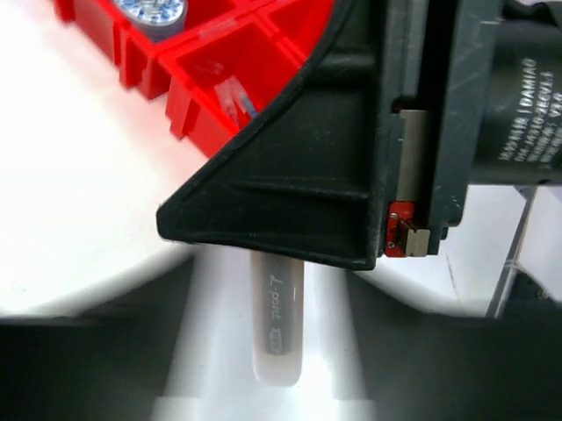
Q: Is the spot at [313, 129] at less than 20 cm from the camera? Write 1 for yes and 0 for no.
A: 1
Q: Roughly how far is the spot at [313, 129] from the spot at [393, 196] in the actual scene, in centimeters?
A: About 3.3 cm, straight-line.
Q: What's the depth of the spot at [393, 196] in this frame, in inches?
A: Looks like 4.1 in.
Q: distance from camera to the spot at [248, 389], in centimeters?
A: The camera is 28.8 cm from the spot at [248, 389].
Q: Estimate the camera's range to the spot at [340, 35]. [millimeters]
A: 99 mm, roughly.
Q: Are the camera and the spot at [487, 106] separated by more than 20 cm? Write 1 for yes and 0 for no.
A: 0
